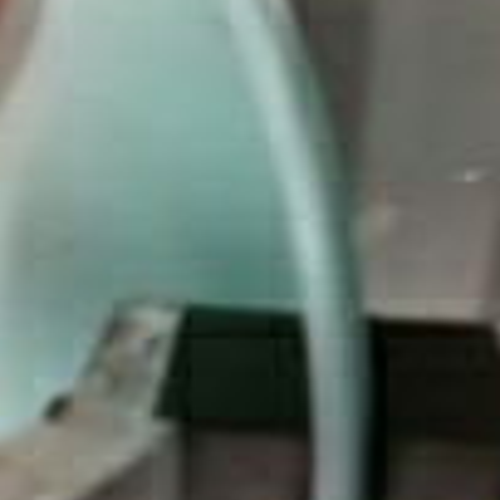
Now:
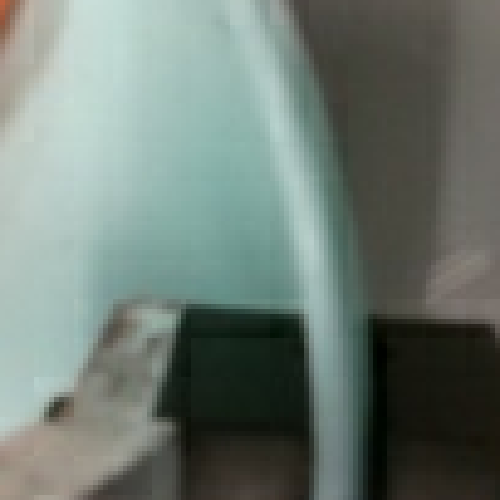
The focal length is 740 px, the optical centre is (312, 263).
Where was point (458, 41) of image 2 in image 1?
[372, 52]
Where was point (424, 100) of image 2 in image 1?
[344, 98]
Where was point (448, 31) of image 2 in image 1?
[364, 43]
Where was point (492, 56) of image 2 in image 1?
[399, 65]
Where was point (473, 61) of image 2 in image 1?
[384, 68]
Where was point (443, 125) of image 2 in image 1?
[360, 119]
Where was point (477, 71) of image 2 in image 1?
[387, 76]
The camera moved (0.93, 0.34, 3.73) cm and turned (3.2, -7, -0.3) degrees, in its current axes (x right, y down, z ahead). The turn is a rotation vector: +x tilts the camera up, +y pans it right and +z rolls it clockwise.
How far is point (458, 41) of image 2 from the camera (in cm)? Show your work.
Same point in image 1: (372, 52)
Lens distortion: small
Corrected for the turn = (372, 52) rotated by (-3.2, 7, 0.3) degrees = (464, 93)
Shift in y = 93 - 41 = 52 px
Pixels from centre = 93 - 263 = -170 px
Depth = (focal length * move down - pixels from centre * move ahead) / shift = (740 * 0.34 - (-170) * 3.73) / 52 = (251.6 - (-634.1)) / 52 = 885.7 / 52 = 17.0 cm
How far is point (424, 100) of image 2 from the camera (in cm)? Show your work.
Same point in image 1: (344, 98)
Lens distortion: small
Corrected for the turn = (344, 98) rotated by (-3.2, 7, 0.3) degrees = (435, 140)
Shift in y = 140 - 100 = 40 px
Pixels from centre = 140 - 263 = -123 px
Depth = (focal length * move down - pixels from centre * move ahead) / shift = (740 * 0.34 - (-123) * 3.73) / 40 = (251.6 - (-458.79)) / 40 = 710.39 / 40 = 17.8 cm
